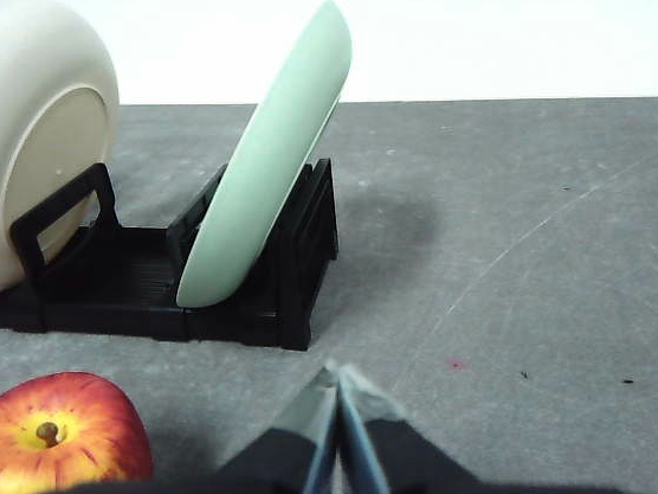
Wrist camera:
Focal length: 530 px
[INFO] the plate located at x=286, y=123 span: 17.1 centimetres.
